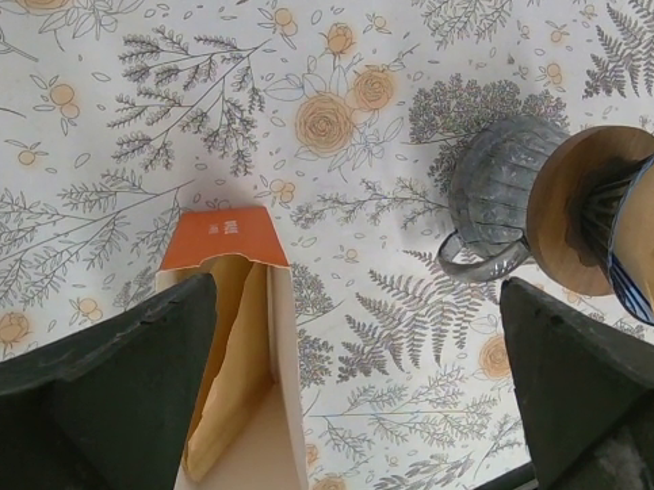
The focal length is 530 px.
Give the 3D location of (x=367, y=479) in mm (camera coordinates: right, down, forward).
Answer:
(33, 188, 429)

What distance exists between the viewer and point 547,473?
11.0 centimetres

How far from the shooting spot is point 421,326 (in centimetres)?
40.5

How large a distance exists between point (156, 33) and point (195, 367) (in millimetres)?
248

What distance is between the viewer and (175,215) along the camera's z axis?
0.344 m

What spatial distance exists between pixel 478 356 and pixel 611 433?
35.7cm

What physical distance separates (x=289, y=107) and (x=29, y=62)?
150mm

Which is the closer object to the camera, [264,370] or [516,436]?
[264,370]

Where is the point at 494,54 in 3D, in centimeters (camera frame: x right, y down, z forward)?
(12.0, -13.6, 36.3)

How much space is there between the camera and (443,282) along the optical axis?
400 mm

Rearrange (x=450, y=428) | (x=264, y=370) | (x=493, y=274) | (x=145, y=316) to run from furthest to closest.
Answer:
(x=450, y=428) > (x=264, y=370) > (x=493, y=274) > (x=145, y=316)

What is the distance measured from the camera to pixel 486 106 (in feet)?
1.220

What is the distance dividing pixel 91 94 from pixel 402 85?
196mm

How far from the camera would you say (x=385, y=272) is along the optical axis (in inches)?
15.23

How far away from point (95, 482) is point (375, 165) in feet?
0.988

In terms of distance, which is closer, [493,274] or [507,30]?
[493,274]

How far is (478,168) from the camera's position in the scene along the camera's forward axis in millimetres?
343

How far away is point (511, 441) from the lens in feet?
1.488

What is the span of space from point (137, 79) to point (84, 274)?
0.412 ft

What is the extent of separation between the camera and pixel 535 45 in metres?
0.368

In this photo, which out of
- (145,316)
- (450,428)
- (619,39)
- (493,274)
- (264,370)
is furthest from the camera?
(450,428)

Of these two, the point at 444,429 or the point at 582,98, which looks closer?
the point at 582,98

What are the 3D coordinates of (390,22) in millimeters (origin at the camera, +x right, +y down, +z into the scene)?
(43, -148, 342)
